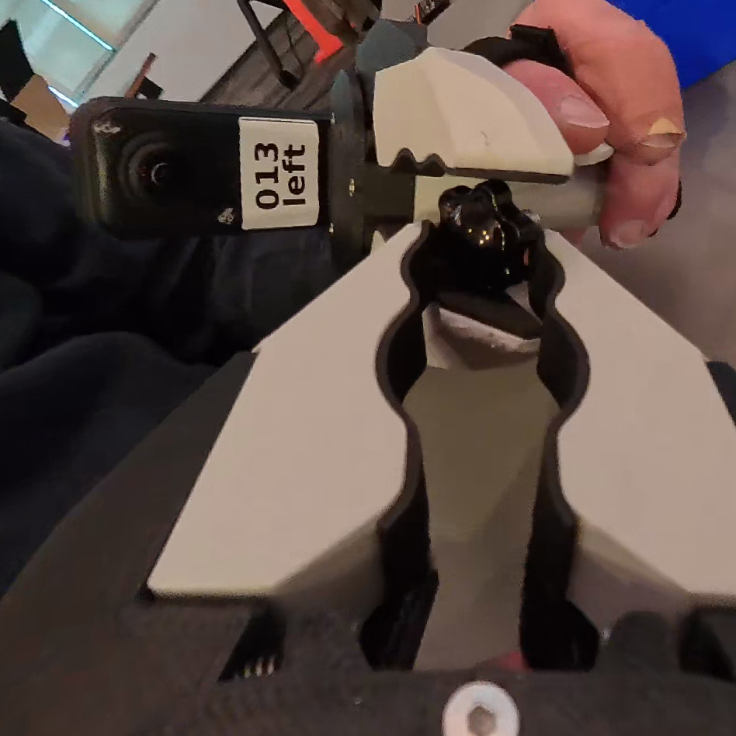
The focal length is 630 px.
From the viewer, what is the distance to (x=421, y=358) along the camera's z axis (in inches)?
4.34

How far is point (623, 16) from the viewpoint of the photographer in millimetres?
151

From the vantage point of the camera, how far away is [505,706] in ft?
0.176

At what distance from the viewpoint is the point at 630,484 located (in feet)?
0.236

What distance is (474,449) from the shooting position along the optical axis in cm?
28.9

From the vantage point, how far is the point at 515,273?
0.123 metres

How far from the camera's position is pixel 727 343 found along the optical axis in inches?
8.25

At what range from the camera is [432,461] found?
1.012ft

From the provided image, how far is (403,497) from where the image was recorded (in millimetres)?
76
